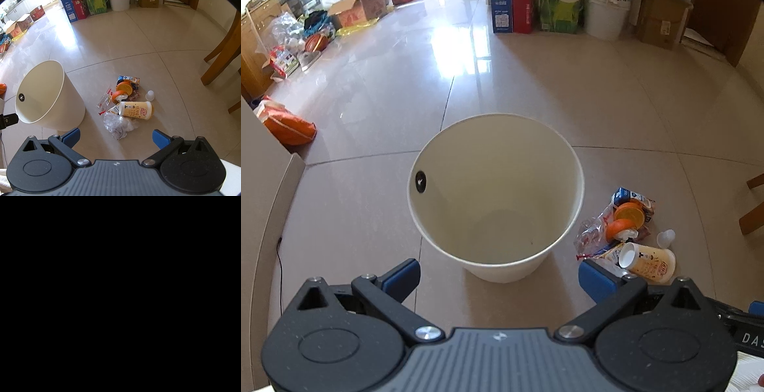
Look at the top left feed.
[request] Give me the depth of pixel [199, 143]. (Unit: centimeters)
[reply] Approx. 6.9 centimeters.
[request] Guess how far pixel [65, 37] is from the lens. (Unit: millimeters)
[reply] Approx. 851 millimeters.
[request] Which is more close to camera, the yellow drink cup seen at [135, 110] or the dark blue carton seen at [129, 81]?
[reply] The yellow drink cup.
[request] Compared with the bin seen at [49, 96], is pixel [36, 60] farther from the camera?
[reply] Yes.
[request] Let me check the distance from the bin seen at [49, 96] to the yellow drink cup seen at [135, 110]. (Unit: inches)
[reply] Approx. 16.4 inches.
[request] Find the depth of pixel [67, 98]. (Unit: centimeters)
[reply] Approx. 34.1 centimeters.
